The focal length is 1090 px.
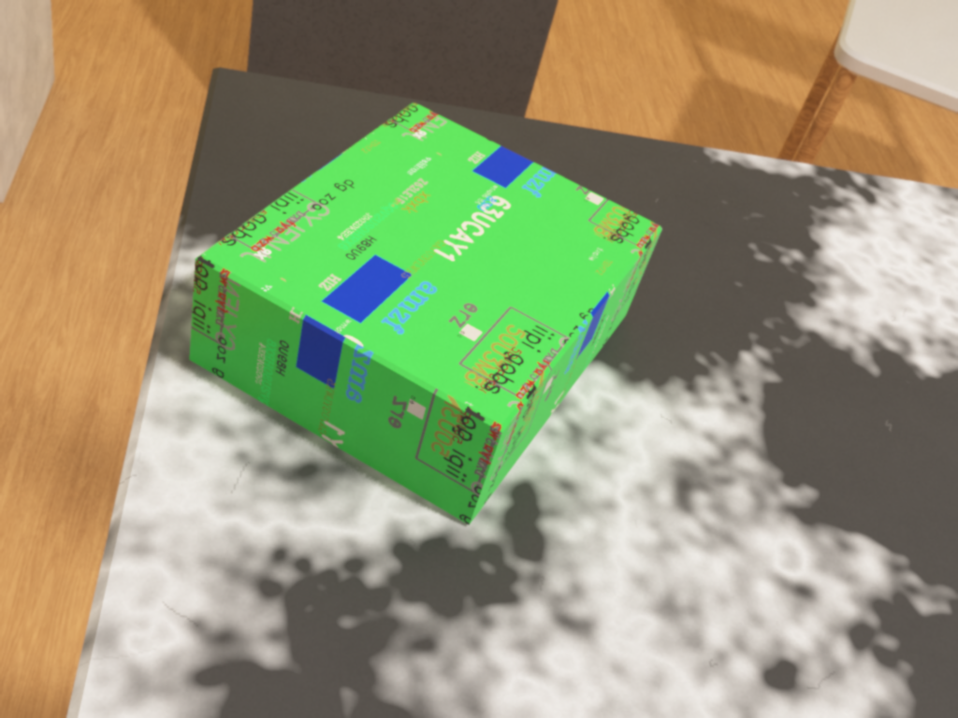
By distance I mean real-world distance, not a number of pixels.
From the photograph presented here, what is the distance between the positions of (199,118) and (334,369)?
5.861ft

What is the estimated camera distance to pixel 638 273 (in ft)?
0.834

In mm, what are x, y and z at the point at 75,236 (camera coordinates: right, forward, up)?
(-594, 1603, 180)

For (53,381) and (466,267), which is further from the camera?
(53,381)

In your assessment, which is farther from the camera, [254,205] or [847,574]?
[254,205]

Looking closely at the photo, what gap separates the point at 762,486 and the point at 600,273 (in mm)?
60

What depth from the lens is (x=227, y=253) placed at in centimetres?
21.2

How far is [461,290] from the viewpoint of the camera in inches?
8.65

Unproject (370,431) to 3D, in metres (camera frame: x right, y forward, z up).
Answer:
(-0.021, 0.213, -0.014)

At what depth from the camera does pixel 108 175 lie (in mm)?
1721

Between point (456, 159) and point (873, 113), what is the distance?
245.3 cm

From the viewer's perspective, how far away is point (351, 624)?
0.194 metres

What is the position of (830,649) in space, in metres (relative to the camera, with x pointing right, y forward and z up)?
(0.069, 0.213, -0.057)

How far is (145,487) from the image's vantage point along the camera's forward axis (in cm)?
20.5

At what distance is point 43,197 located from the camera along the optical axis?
5.410ft

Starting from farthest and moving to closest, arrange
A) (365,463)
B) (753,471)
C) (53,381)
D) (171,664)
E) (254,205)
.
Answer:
1. (53,381)
2. (254,205)
3. (753,471)
4. (365,463)
5. (171,664)

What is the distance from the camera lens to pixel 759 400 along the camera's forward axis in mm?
261

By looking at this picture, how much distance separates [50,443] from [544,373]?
125.0 centimetres

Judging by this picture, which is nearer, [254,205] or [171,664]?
[171,664]

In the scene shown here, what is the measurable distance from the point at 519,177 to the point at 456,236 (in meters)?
0.031

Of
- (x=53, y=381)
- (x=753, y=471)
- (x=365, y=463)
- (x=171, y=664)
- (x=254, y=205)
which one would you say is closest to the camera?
(x=171, y=664)

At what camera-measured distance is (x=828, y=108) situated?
5.312 ft

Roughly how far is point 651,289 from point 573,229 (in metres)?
0.048
